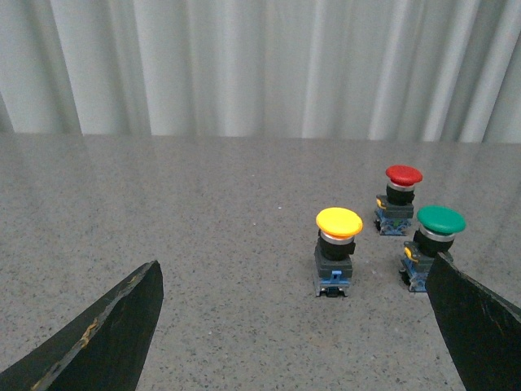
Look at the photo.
required jaw opening for the yellow button at (340, 223)	3.7 centimeters
camera range to the yellow button at (340, 223)	26.6 centimeters
